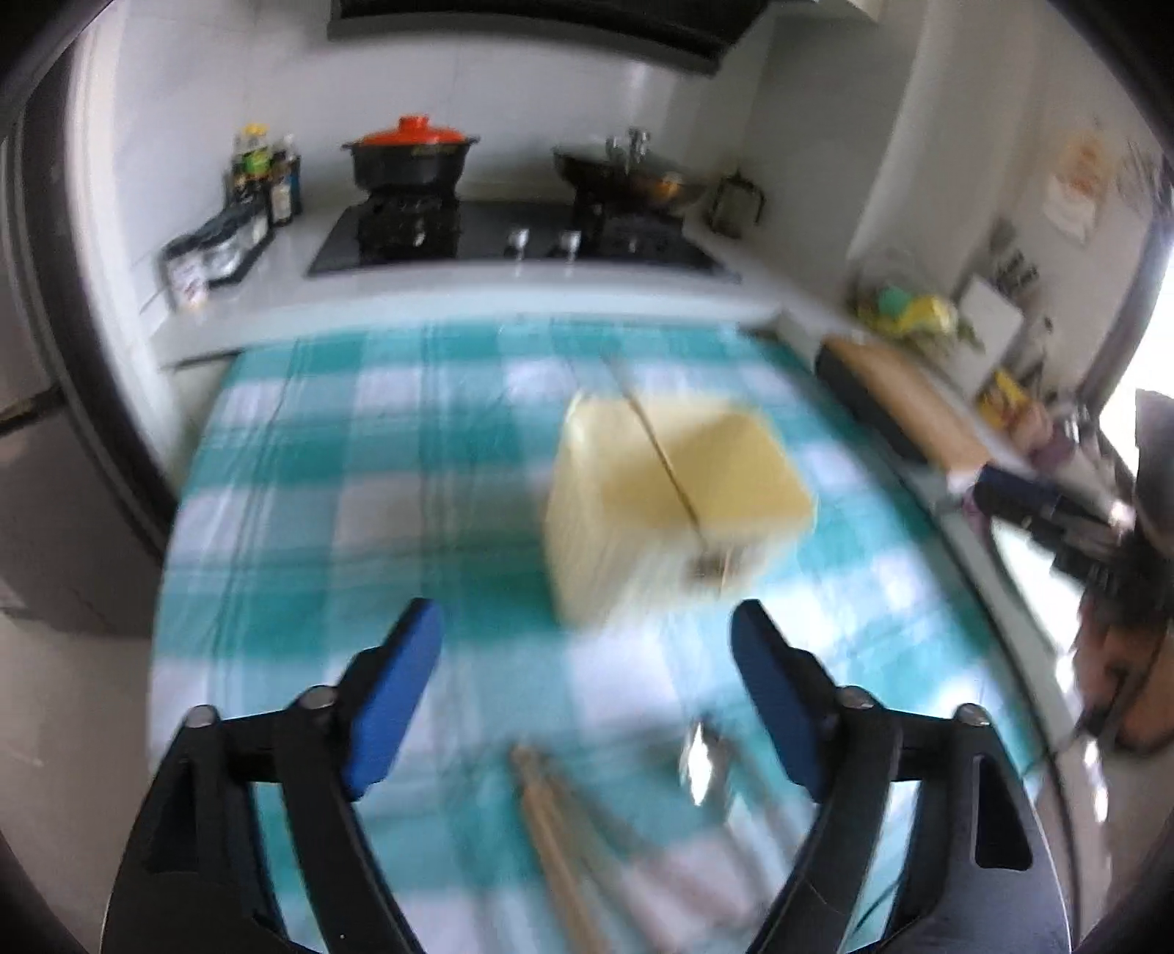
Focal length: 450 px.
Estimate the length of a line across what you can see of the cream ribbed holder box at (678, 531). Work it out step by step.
Physical size ≈ 15.6 cm
Edges: (678, 607), (680, 396)
Size in the image = √((680 - 678)² + (607 - 396)²) = 211 px
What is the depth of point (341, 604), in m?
0.301
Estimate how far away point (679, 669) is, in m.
0.320
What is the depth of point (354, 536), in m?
0.343
